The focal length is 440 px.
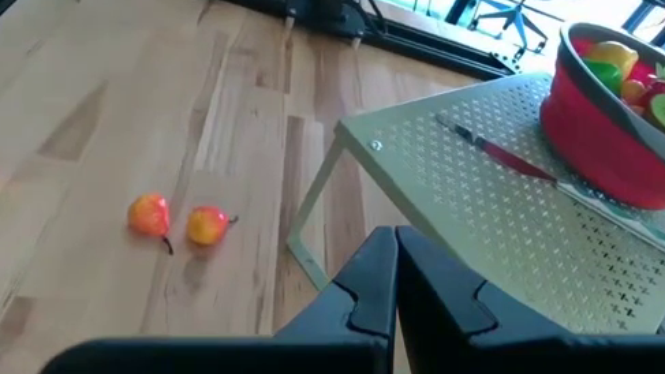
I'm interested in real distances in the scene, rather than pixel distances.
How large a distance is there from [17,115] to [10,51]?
0.314ft

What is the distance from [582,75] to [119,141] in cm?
40.4

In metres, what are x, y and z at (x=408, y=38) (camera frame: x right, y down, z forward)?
(0.134, -0.259, 0.754)

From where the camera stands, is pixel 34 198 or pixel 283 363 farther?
pixel 34 198

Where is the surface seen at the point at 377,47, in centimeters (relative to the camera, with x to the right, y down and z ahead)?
(7.5, -23.0, 71.4)

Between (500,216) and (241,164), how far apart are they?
0.266m

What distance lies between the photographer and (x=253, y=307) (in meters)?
0.365

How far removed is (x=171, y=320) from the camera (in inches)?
13.33

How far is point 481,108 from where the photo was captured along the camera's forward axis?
38.4cm

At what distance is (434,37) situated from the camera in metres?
0.768

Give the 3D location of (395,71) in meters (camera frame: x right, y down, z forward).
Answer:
(0.100, -0.182, 0.686)

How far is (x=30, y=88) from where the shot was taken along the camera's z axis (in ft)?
1.420

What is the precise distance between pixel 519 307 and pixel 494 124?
1.109ft

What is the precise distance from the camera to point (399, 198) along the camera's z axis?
283mm

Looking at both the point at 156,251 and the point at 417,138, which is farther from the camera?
the point at 156,251

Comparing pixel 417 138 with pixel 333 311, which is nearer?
pixel 333 311

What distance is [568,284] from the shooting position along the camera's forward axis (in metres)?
0.276

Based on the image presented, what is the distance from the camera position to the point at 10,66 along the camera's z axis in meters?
0.442

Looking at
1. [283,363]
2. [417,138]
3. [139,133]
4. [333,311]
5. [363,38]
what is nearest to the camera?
[283,363]

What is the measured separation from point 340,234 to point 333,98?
0.708ft

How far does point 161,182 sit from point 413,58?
18.96 inches

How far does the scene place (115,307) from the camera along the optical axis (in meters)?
0.331

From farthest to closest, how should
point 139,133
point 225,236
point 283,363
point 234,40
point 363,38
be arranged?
point 363,38
point 234,40
point 139,133
point 225,236
point 283,363
